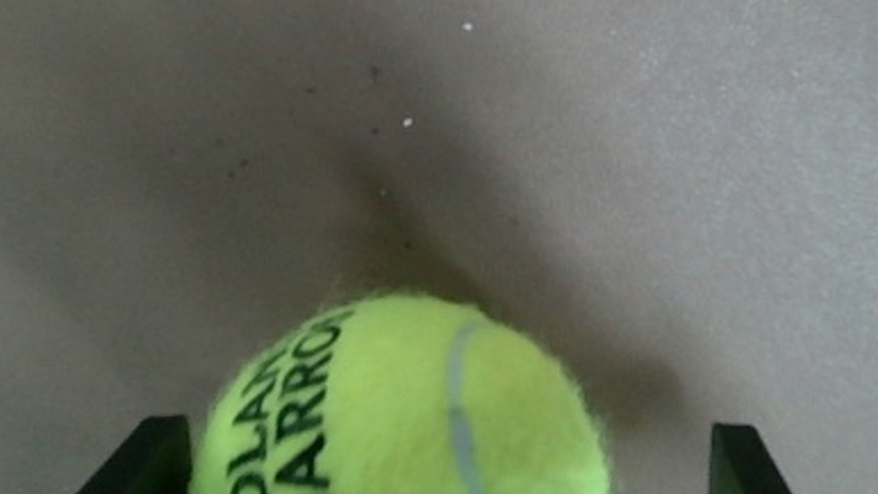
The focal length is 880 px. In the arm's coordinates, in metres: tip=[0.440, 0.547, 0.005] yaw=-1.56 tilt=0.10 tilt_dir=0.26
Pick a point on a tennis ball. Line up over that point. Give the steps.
Tennis ball: at (401, 481)
Going straight down, the gripper lands at: (459, 444)
Gap right in the image ≈ -0.003 m
Gap up in the image ≈ 0.016 m, after correcting for the viewing angle (in raw pixels, the point is below the landing spot)
Image right, in the arm's axes = (cos(yaw), sin(yaw)) = (cos(-1.56), sin(-1.56)) = (0.011, -1.000)
Image up, in the arm's axes = (-sin(yaw), cos(yaw)) = (1.000, 0.011)
Move = gap right × image right + gap up × image up = -0.003 × (0.011, -1.000) + 0.016 × (1.000, 0.011) = (0.016, 0.003) m
Goal = tip + move = (0.440, 0.547) + (0.016, 0.003) = (0.456, 0.550) m
Distance to move = √(0.016² + 0.003²) = 0.016 m
Lined up already (within 0.02 m)? 0.016 < 0.02, so yes
